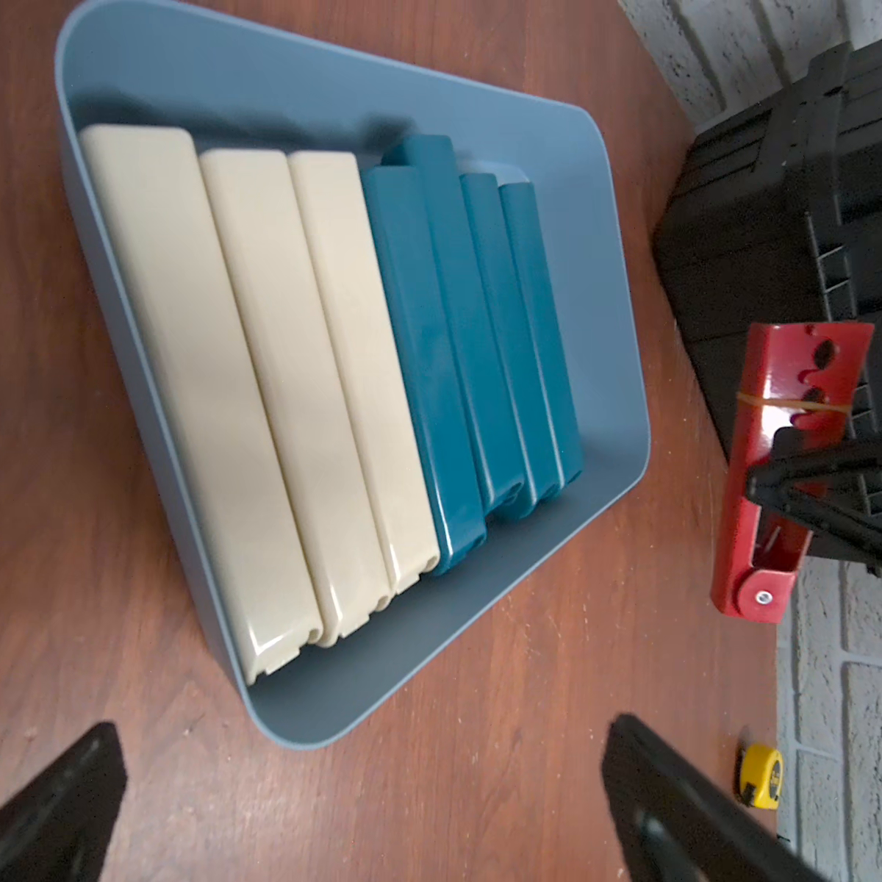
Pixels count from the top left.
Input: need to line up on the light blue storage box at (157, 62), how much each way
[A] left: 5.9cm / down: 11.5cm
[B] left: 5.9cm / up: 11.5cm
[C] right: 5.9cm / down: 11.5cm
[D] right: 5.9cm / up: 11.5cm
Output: [B] left: 5.9cm / up: 11.5cm
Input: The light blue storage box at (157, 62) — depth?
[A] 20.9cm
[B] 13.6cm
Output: [B] 13.6cm
